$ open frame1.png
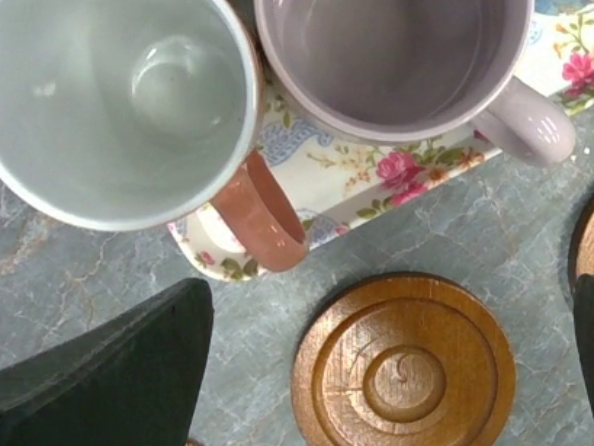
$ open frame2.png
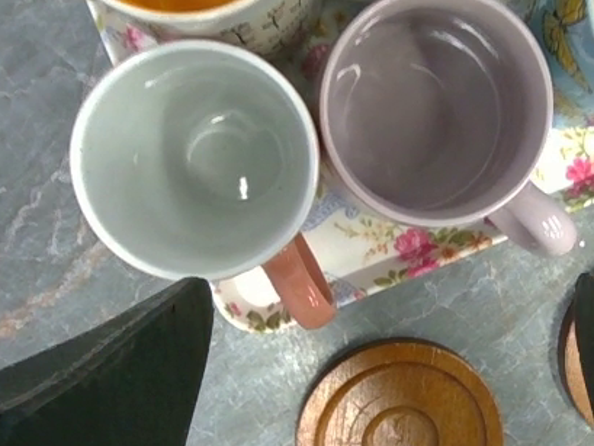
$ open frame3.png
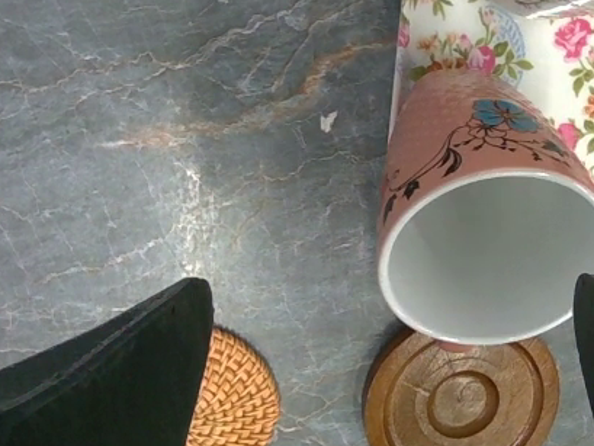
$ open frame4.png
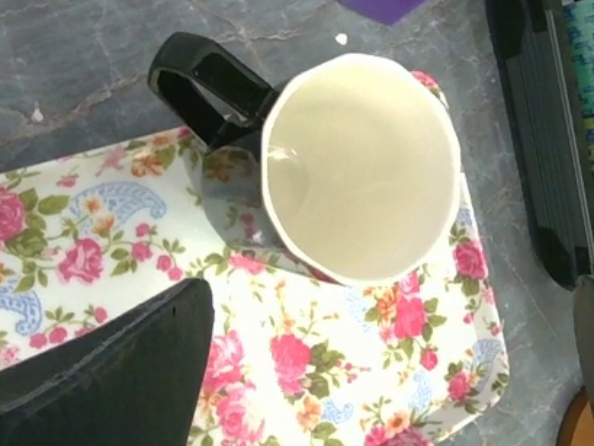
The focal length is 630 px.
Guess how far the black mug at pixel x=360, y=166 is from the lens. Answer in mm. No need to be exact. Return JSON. {"estimate_mm": 246}
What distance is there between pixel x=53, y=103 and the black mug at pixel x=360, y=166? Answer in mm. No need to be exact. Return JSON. {"estimate_mm": 141}
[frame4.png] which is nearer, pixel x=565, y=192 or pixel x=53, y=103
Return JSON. {"estimate": "pixel x=53, y=103"}
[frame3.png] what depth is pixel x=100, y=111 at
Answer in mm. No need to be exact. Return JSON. {"estimate_mm": 292}
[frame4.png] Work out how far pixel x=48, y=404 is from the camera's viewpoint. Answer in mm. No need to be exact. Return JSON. {"estimate_mm": 85}
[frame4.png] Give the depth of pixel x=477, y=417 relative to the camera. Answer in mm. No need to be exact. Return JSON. {"estimate_mm": 400}
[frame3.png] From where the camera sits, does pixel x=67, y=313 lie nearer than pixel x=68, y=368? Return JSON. {"estimate": false}
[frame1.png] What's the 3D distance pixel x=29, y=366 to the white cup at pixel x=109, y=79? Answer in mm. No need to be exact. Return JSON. {"estimate_mm": 185}
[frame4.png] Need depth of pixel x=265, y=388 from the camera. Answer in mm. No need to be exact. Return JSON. {"estimate_mm": 333}
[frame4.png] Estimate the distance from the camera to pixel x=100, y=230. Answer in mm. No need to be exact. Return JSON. {"estimate_mm": 298}
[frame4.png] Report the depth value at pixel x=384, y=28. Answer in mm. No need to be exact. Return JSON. {"estimate_mm": 359}
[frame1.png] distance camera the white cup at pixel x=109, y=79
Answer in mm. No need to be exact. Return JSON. {"estimate_mm": 264}
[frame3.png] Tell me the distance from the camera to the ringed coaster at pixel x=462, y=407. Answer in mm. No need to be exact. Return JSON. {"estimate_mm": 334}
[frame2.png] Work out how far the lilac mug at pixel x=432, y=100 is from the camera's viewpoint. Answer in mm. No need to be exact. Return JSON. {"estimate_mm": 304}
